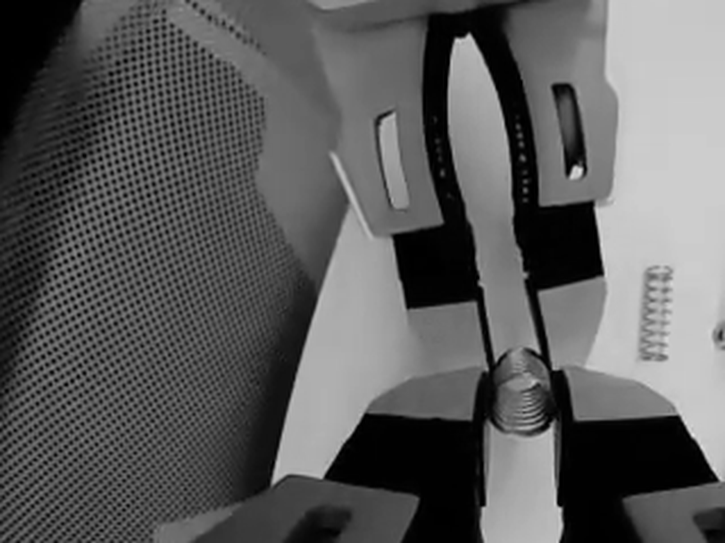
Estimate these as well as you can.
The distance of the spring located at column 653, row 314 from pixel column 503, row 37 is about 18 cm.
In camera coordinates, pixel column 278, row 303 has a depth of 30 cm.
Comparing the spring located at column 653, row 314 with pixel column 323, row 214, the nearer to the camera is the spring located at column 653, row 314.
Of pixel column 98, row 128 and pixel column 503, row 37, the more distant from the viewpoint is pixel column 98, row 128.
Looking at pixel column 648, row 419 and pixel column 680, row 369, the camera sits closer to pixel column 648, row 419.
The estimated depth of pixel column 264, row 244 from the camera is 28 cm.
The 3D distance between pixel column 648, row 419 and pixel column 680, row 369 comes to 18 cm.
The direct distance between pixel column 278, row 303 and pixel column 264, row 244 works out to 4 cm.
